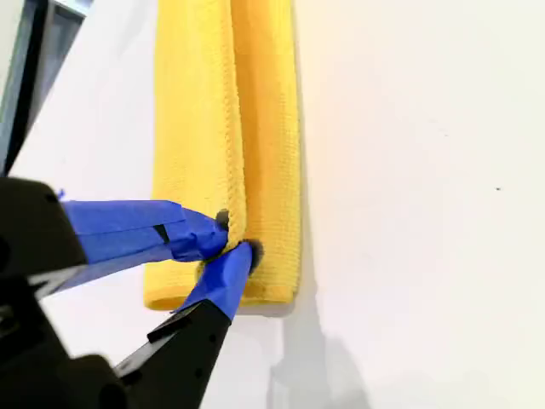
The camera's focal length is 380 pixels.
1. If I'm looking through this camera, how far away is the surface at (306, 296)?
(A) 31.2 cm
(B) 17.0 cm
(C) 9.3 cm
B
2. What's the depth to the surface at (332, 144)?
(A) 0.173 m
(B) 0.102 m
A
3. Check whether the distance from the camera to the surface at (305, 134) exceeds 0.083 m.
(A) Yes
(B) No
A
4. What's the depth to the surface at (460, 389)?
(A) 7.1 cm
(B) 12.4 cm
B
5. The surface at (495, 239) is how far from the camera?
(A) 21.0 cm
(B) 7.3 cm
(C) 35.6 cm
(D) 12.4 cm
D
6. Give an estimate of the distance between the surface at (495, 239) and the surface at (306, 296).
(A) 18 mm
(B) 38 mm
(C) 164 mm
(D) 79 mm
D
